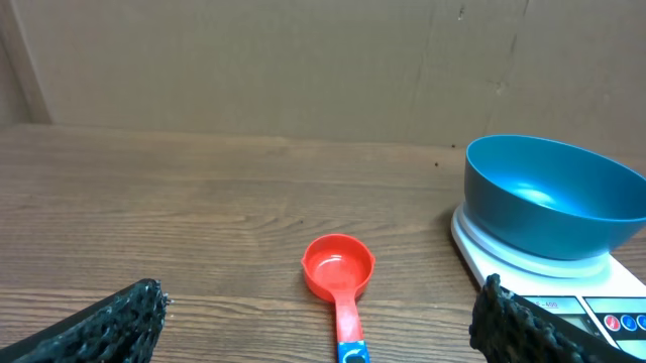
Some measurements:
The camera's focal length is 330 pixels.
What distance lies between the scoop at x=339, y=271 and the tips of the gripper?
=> About 22.6 centimetres.
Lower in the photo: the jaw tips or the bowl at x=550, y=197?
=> The jaw tips.
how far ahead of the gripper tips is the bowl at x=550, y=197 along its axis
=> About 26.7 centimetres.
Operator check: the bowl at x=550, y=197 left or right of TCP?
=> Right.
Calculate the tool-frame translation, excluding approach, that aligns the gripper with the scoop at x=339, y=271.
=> Right: 1.5 centimetres, then down: 14.4 centimetres.
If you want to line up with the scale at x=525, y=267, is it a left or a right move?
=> Right.
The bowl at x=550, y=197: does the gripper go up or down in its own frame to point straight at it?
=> Down.
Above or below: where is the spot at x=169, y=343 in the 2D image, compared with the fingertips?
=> Below.
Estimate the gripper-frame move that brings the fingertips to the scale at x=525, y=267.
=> Right: 18.8 centimetres, then down: 13.3 centimetres, then forward: 16.7 centimetres.
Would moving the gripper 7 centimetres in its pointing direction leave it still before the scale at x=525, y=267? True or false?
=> True.
